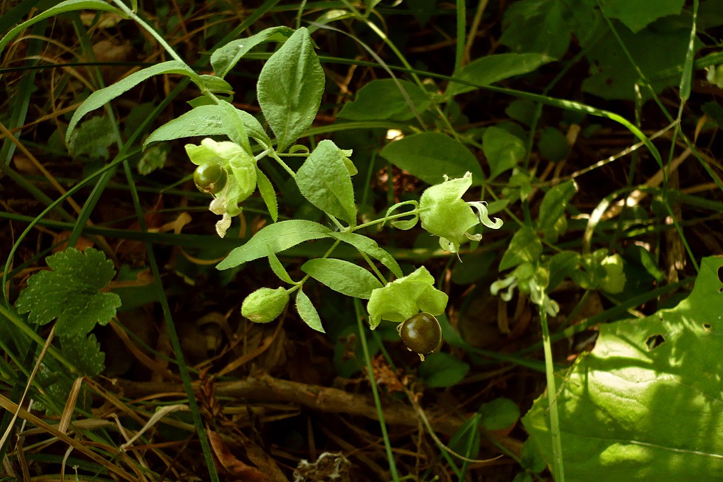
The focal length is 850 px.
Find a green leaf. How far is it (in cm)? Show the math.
Position in the image: (127, 86)
Opposite edges: (68, 125), (182, 62)
Span in pixels = √((182 − 68)² + (125 − 62)²) = 130 px
Real span ≈ 2.9 cm
Depth = focal length × real span ÷ span in pixels = 850 × 2.9 ÷ 130 = 19.0 cm
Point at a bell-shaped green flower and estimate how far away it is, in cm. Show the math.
Position in the image: (235, 180)
Opposite edges: (218, 141), (225, 235)
Span in pixels = √((225 − 218)² + (235 − 141)²) = 94 px
Real span ≈ 1.9 cm
Depth = focal length × real span ÷ span in pixels = 850 × 1.9 ÷ 94 = 17.2 cm
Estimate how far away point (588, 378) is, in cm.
25.2
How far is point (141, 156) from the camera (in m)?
0.274
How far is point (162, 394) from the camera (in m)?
0.258
